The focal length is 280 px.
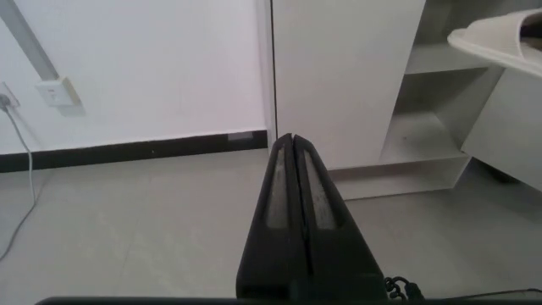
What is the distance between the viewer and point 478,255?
2.000 ft

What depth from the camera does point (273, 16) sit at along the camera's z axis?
405 mm

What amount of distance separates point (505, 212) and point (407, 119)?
335mm

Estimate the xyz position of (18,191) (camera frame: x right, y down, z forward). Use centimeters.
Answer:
(-71.7, 10.3, 78.2)

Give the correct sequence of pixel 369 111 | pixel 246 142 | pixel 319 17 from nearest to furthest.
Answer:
pixel 319 17 < pixel 369 111 < pixel 246 142

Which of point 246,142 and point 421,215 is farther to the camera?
point 246,142

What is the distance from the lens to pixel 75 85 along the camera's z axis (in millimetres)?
698

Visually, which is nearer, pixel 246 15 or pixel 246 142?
pixel 246 15

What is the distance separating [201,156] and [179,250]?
0.298m

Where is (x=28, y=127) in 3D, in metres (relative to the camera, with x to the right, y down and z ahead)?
(-0.668, -0.077, 0.759)

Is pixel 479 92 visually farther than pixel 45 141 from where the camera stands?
No

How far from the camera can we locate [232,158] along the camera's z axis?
83.7 cm

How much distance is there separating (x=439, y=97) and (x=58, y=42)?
0.944 meters

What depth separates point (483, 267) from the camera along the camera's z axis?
590mm

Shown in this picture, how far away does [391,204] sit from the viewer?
72.0 cm

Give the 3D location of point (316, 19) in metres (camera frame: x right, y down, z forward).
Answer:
(0.071, -0.205, 0.415)

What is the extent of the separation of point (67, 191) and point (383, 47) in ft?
2.858

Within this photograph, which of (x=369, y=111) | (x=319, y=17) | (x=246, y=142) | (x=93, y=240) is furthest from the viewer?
(x=246, y=142)

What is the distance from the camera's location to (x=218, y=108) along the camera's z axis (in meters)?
0.774

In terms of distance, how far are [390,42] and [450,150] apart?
359 millimetres

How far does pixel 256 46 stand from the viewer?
0.678 meters

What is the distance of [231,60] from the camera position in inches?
27.37

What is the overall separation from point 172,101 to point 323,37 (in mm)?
472
